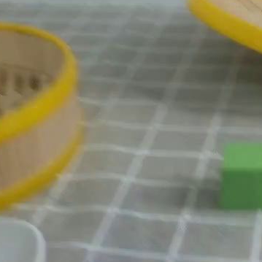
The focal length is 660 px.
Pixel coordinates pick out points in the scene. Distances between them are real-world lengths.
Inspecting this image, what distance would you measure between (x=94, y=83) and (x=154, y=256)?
10.59 inches

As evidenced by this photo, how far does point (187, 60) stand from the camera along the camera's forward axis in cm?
66.3

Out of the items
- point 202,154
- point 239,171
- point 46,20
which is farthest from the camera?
point 46,20

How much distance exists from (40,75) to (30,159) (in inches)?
5.38

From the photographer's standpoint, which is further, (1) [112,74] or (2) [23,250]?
(1) [112,74]

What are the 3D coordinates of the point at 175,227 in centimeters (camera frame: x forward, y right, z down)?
(42.1, 2.9, 6.2)

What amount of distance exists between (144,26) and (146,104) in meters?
0.20

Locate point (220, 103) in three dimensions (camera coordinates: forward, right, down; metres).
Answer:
(0.575, 0.077, -0.024)

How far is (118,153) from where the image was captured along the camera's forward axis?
512 mm

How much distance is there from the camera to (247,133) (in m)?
0.52

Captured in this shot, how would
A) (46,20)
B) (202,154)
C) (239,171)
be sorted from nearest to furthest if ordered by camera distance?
(239,171)
(202,154)
(46,20)

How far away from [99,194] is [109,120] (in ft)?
0.37

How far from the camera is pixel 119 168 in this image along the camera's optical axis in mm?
492

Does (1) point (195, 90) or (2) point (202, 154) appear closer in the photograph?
(2) point (202, 154)

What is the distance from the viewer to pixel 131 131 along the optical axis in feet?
1.77

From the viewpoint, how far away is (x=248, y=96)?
58.3 cm

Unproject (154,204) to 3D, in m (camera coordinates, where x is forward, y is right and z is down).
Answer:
(0.447, 0.016, 0.050)

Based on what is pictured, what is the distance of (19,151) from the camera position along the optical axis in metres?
0.45

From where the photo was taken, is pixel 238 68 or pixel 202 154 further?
pixel 238 68

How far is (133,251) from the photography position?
0.40m

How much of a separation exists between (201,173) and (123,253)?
0.336 ft

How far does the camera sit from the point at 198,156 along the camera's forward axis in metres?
0.50

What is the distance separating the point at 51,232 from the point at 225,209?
0.378 ft
